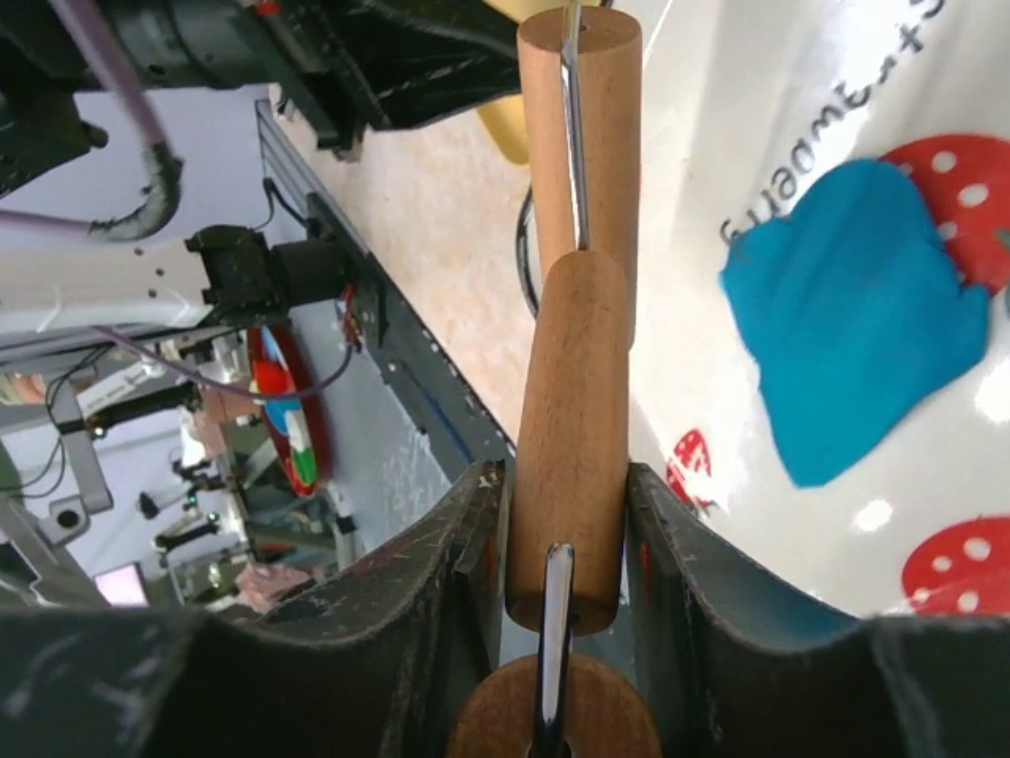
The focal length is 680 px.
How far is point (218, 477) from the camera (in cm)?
306.6
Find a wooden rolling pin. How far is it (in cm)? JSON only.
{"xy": [575, 409], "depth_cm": 13.6}
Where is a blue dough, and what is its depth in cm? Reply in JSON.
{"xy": [859, 315], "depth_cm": 22.2}
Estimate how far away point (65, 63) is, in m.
0.258
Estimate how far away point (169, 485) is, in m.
3.545
